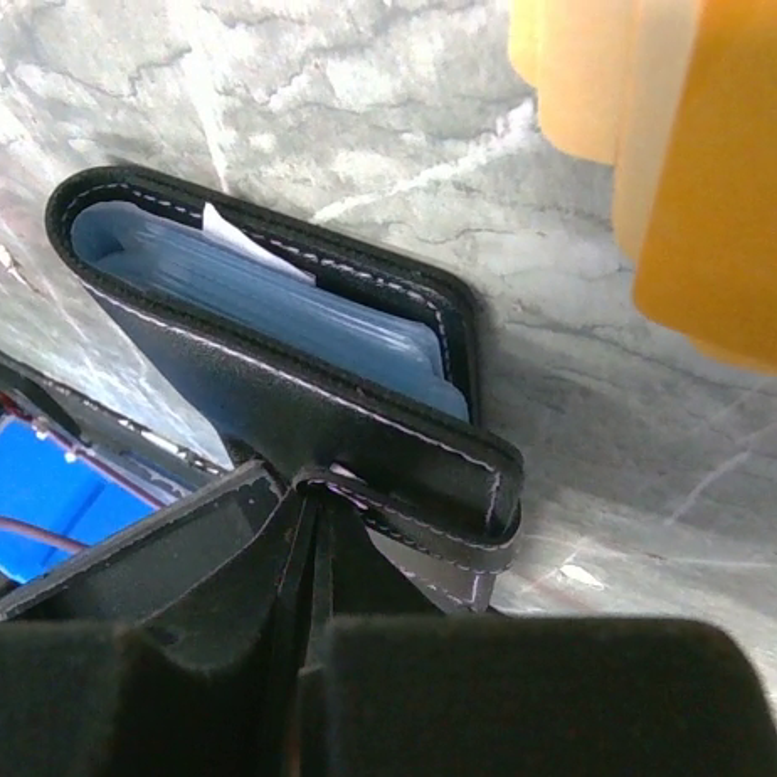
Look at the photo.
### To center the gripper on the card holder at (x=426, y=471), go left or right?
Right.

